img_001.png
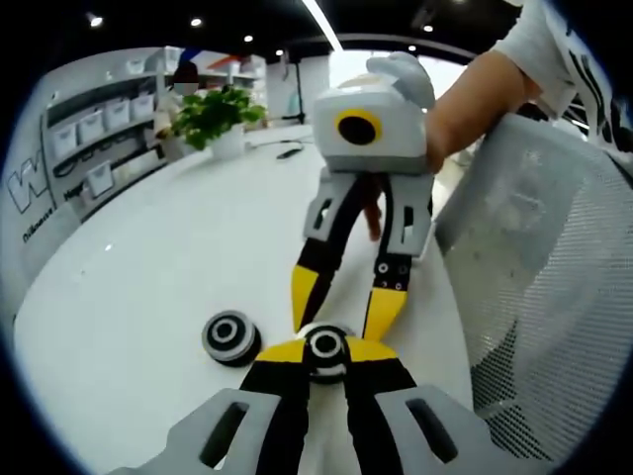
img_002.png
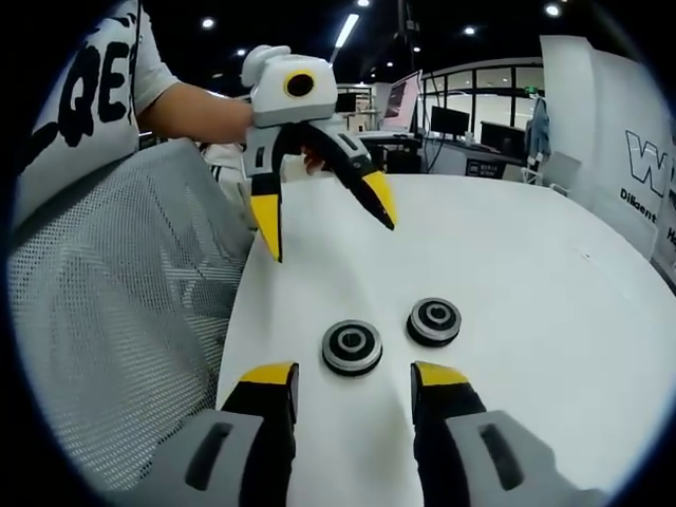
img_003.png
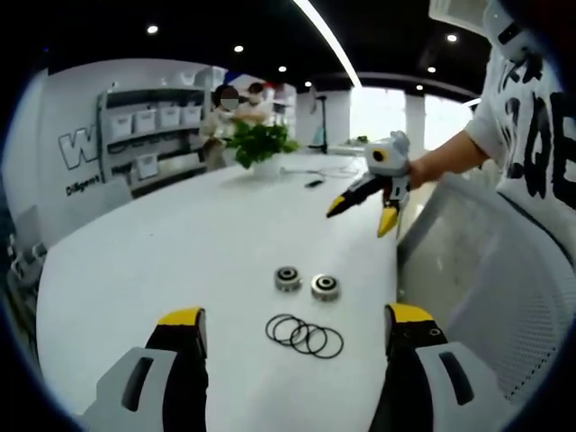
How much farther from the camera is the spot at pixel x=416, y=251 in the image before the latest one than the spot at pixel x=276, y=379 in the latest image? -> 0.126 metres
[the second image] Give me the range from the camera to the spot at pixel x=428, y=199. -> 0.443 metres
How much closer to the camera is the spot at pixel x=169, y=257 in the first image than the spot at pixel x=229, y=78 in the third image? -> 2.551 metres
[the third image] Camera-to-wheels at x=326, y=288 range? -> 0.250 metres
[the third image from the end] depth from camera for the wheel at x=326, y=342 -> 0.123 metres
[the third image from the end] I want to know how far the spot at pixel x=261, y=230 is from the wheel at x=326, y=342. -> 0.185 metres
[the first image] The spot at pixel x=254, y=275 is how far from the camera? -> 0.201 metres
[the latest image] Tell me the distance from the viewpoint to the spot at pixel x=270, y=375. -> 0.151 metres
